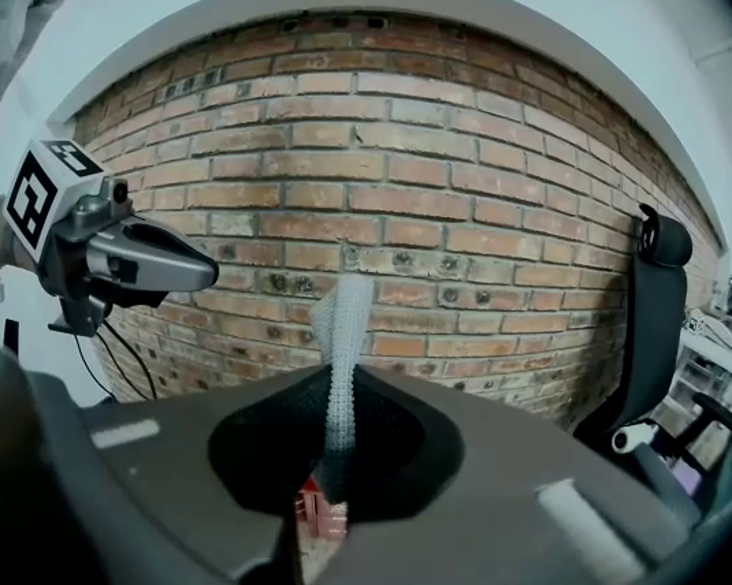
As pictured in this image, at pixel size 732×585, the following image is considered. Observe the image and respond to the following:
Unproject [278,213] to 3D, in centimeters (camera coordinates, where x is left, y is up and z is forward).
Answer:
(16.9, 15.1, 35.8)

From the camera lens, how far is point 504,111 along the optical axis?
29.8 centimetres

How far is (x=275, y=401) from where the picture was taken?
0.219ft

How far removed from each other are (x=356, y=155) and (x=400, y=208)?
0.424 ft

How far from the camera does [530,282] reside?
0.417 meters

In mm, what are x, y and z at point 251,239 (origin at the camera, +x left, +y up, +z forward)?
(235, 105, 373)

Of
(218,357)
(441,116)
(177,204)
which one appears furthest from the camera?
(218,357)

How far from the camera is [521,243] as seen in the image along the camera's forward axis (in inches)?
15.30

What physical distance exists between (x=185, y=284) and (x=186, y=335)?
0.473 meters

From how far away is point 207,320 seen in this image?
1.402 feet

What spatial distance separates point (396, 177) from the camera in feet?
1.127

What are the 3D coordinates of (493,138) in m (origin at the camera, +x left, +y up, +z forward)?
(-0.268, 0.300, 0.320)

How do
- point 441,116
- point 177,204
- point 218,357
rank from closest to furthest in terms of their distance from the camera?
point 441,116 → point 177,204 → point 218,357

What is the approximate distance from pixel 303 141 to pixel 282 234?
0.186 metres

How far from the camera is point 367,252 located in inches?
15.22

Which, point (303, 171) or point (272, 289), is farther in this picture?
point (272, 289)

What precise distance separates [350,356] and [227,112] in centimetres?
52.4

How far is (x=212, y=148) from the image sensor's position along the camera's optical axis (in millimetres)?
303

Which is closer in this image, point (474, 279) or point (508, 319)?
point (474, 279)

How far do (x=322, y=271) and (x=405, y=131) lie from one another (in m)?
0.315

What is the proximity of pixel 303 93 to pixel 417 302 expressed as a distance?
0.483m

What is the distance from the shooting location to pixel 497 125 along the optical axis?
0.310 metres

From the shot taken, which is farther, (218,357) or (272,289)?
(218,357)
